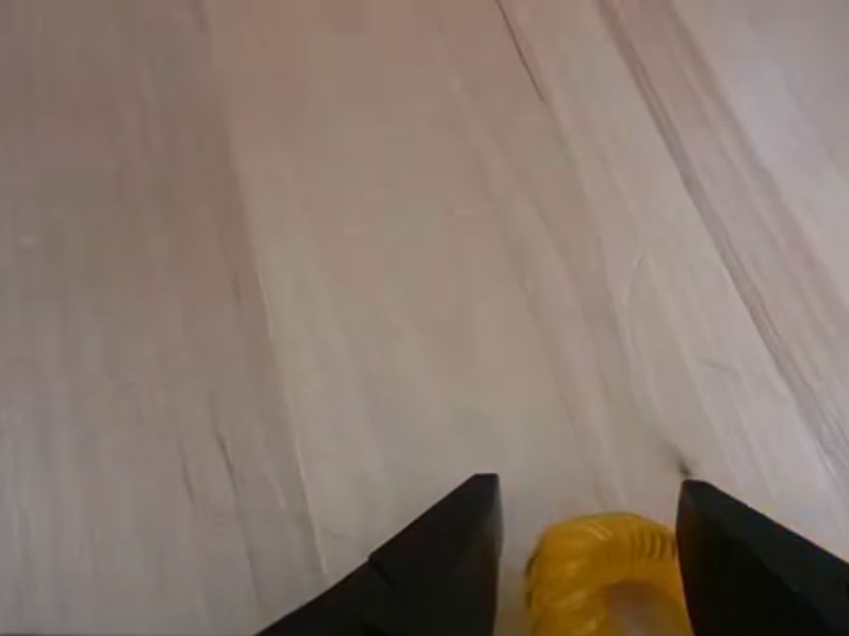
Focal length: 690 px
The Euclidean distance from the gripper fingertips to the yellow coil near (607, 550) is 1 cm.
